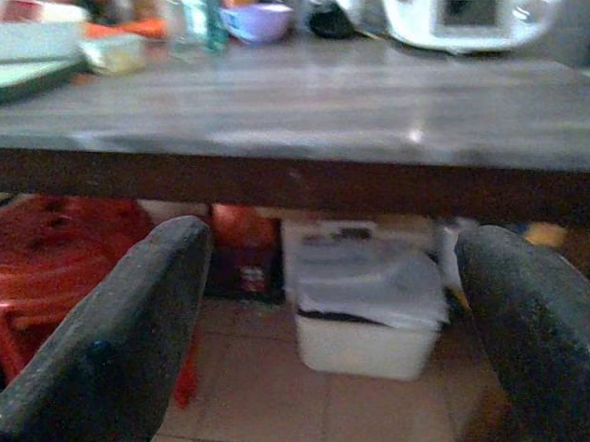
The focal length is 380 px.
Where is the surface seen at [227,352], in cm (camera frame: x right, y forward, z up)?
(-17.0, 95.5, -33.0)

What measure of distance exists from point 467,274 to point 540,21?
694 mm

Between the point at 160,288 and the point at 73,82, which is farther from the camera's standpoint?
the point at 73,82

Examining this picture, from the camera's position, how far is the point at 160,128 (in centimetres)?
37.0

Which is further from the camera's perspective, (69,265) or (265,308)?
(265,308)

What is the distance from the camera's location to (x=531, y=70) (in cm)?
55.9

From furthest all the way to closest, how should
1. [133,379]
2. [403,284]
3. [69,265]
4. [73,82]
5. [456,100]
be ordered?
[403,284], [69,265], [73,82], [456,100], [133,379]

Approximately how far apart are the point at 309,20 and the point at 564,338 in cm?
87.5

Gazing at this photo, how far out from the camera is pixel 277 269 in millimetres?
1056

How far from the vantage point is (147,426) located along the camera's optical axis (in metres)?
0.068

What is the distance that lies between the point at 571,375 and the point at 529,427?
0.017 m

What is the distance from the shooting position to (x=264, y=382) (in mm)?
894

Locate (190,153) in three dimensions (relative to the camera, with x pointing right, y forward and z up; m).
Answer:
(-0.100, 0.364, 0.065)

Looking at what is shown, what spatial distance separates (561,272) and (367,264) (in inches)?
31.36

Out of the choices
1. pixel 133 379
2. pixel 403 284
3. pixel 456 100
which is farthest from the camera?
pixel 403 284

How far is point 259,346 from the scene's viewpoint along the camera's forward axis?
968mm

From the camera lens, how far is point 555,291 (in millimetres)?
68

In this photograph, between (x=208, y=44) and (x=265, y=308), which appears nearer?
(x=208, y=44)

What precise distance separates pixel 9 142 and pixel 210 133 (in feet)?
0.686

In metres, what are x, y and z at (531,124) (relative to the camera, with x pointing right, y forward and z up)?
(0.238, 0.378, 0.097)

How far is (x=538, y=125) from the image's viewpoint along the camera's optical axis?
0.376 meters

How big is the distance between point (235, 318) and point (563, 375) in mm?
1026

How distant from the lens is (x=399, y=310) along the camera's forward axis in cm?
78.4
